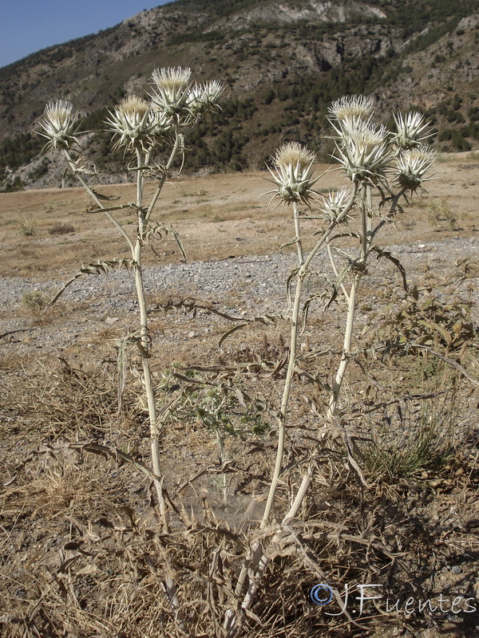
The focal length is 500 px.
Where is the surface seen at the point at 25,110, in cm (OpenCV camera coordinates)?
(-3253, -3168, 7588)

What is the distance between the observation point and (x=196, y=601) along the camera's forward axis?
167 centimetres

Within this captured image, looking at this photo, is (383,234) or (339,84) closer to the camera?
(383,234)

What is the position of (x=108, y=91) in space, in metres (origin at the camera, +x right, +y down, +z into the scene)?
(-17.98, -31.20, 68.44)

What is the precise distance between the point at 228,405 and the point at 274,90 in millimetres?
61253

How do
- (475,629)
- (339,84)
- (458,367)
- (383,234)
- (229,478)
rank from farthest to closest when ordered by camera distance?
(339,84) > (383,234) > (229,478) > (475,629) > (458,367)

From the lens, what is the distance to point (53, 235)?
15945 mm

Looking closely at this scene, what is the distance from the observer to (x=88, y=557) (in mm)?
2424

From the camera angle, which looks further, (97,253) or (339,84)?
(339,84)

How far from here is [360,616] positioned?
2.08 meters

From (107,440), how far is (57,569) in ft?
5.91

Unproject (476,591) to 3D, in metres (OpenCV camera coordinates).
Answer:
(1.03, 1.18, 2.17)

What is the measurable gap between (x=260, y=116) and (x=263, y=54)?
15.4m

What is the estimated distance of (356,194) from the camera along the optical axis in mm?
1594

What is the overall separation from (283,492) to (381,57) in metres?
71.3

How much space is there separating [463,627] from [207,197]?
22301mm

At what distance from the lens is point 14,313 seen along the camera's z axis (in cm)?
712

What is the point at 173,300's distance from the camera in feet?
22.6

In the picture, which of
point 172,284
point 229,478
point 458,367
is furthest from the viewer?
point 172,284

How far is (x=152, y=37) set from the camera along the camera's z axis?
261ft

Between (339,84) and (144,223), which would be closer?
(144,223)

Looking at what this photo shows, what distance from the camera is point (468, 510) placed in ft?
8.63

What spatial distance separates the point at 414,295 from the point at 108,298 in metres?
4.59
